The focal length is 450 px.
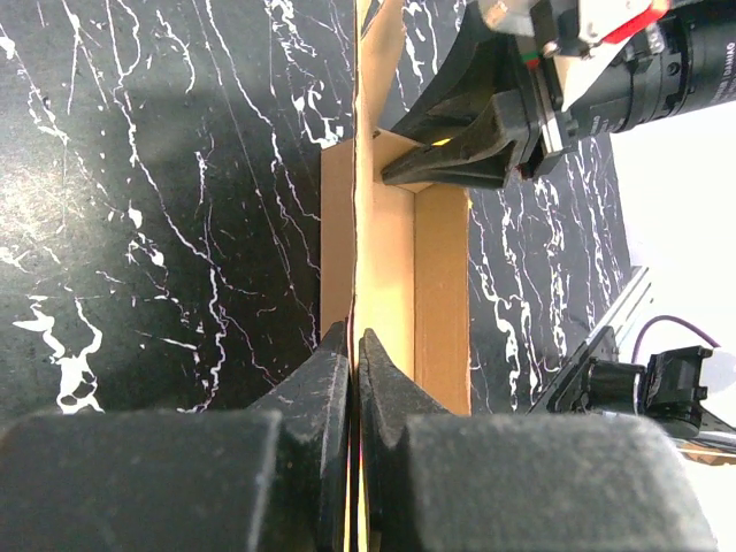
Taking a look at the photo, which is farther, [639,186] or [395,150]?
[639,186]

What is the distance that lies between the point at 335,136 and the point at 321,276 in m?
0.094

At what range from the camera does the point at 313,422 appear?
0.071 metres

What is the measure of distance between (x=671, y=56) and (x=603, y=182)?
18.60 inches

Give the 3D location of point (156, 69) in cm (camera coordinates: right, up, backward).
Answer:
(-10.1, 10.5, -22.3)

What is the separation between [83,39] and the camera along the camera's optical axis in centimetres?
20.1

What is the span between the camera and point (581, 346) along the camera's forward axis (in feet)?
1.869

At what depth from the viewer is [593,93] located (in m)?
0.209

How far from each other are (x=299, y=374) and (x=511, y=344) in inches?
15.41

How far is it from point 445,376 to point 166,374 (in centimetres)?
18.5

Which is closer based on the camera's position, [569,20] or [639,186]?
[569,20]

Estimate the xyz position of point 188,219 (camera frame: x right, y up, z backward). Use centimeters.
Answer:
(-8.9, 3.1, -23.3)

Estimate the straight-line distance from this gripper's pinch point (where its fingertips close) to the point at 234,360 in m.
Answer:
0.123

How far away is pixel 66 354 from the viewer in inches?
7.68

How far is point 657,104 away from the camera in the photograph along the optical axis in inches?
8.44

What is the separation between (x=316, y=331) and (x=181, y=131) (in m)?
0.139

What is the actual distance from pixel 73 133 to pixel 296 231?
0.124 meters

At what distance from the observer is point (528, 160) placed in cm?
22.4

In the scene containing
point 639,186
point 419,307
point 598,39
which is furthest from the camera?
point 639,186

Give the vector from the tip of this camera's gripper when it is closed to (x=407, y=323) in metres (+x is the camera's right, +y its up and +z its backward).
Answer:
(0.037, -0.014, -0.187)

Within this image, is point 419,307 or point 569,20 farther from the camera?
point 419,307

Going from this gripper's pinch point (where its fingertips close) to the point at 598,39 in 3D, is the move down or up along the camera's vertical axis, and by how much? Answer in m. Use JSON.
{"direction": "up", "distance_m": 0.095}

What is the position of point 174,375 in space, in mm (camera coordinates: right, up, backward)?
(-94, -49, -227)

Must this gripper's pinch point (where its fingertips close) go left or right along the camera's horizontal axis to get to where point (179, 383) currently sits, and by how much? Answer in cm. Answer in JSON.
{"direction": "left", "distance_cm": 9.0}

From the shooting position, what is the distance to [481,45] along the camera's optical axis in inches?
8.37

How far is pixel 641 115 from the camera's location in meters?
0.219

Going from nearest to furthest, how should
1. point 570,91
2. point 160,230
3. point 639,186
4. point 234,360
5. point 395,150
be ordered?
point 570,91 < point 160,230 < point 234,360 < point 395,150 < point 639,186
